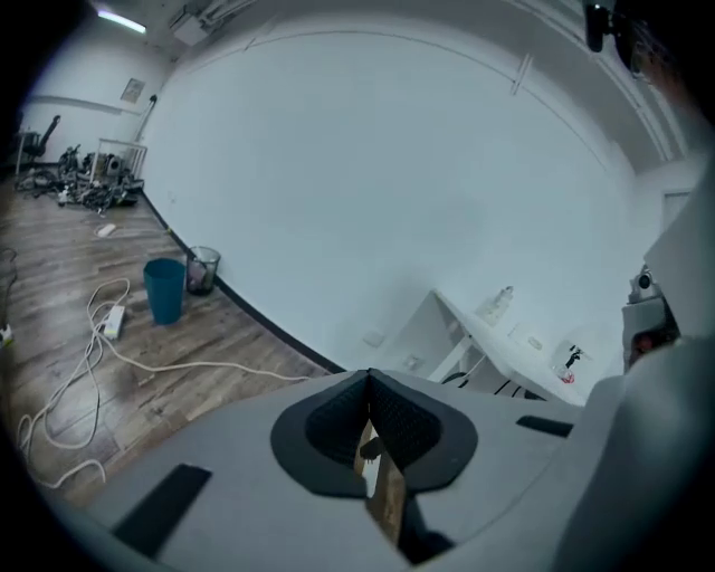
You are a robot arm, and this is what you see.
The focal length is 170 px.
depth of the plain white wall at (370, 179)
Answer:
Close to 74.1 cm.
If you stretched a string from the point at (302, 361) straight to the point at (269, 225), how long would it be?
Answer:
Somewhere around 86.2 cm.
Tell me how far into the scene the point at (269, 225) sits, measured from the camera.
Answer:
That's 89.7 cm.
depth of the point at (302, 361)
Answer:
Its depth is about 98.5 cm.
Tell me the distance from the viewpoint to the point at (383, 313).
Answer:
86.8 cm or so.
